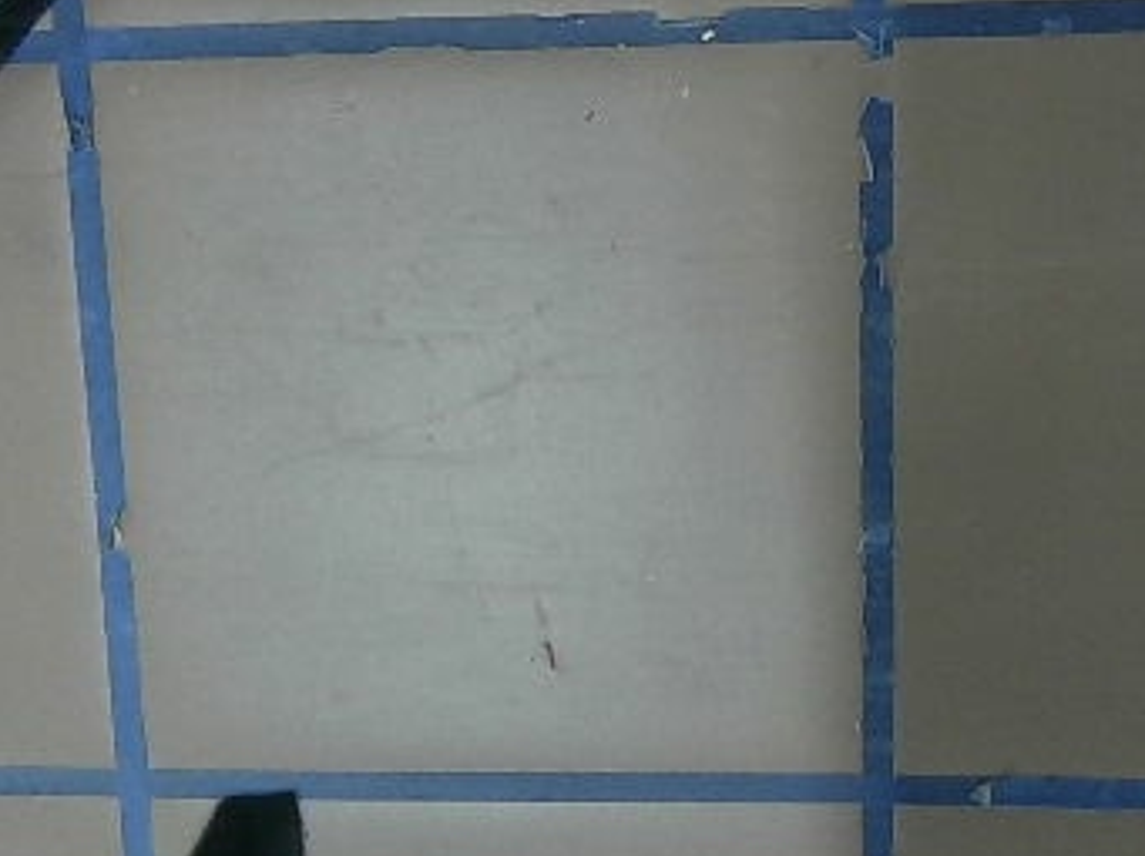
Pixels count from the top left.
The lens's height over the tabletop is 0.462 metres.
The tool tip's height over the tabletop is 0.313 metres.
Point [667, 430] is 0.000 metres above the tabletop.
